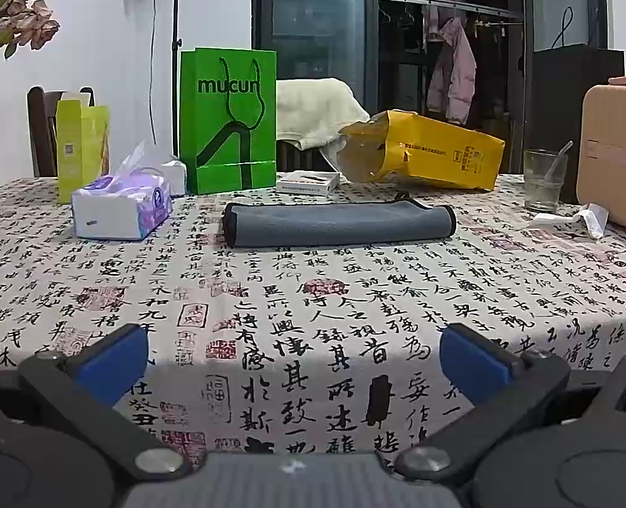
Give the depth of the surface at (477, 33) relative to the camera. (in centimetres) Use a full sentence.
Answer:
In this image, the depth of the surface at (477, 33) is roughly 327.7 cm.
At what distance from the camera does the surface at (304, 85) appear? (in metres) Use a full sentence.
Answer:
The range from the camera to the surface at (304, 85) is 1.721 m.
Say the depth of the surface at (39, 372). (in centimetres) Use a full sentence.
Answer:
The camera is separated from the surface at (39, 372) by 8.1 cm.
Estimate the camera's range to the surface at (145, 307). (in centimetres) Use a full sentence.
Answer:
In this image, the depth of the surface at (145, 307) is roughly 38.4 cm.
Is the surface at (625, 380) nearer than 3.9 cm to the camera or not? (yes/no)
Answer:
no
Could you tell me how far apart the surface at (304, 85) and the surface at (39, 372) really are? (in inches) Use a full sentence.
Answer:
The real-world distance between the surface at (304, 85) and the surface at (39, 372) is approximately 70.1 in.
